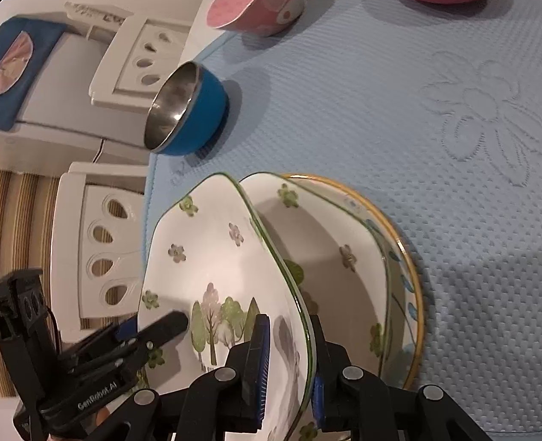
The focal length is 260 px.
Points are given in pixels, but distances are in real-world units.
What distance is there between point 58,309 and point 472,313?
0.54 m

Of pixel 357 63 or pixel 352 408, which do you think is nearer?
pixel 352 408

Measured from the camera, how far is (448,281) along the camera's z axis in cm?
11.8

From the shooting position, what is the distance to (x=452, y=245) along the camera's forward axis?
0.393ft

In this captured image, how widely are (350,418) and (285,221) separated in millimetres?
95

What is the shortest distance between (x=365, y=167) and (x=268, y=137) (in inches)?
3.90

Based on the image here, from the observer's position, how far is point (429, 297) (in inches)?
4.86

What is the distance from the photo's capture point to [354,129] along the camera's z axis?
0.567ft

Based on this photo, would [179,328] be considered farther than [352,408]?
Yes

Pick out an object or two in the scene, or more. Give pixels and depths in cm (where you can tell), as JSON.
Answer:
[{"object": "pale blue textured mat", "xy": [470, 167], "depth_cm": 11.7}, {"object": "yellow-rimmed plate", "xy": [406, 252]}, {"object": "matching white flowered plate", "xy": [337, 252]}]

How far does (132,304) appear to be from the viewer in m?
0.42

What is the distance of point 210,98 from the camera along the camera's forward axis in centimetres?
24.4

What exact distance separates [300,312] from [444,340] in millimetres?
94

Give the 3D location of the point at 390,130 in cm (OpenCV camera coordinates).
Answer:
(7.8, -6.1, 15.5)

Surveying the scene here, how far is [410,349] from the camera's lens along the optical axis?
122 mm

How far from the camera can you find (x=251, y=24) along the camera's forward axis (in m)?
0.22

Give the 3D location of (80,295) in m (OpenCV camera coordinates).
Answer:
(-0.344, 0.124, 0.366)

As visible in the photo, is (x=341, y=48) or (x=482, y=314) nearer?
(x=482, y=314)
